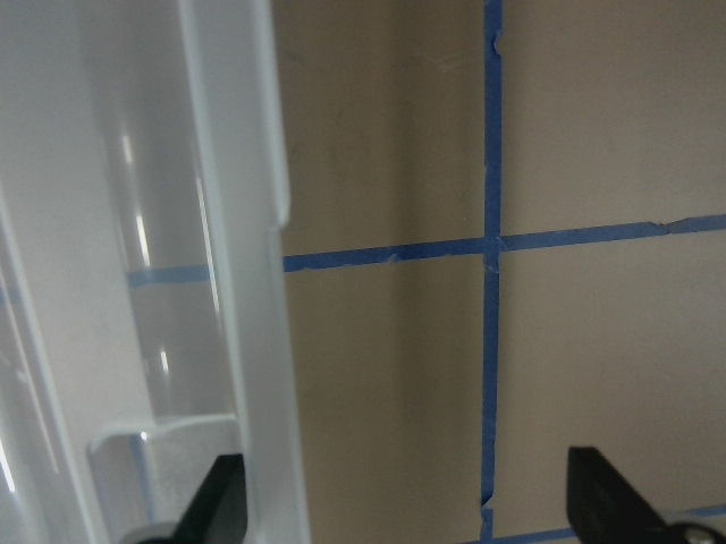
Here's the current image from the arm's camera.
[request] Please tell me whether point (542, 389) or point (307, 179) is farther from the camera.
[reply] Point (542, 389)
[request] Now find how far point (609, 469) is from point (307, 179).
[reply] 219 mm
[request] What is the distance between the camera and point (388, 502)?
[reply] 381 mm
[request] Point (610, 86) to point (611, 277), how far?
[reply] 117 mm
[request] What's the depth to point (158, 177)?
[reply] 291 mm
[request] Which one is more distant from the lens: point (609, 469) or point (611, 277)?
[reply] Point (611, 277)
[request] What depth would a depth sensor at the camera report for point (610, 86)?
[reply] 300 mm
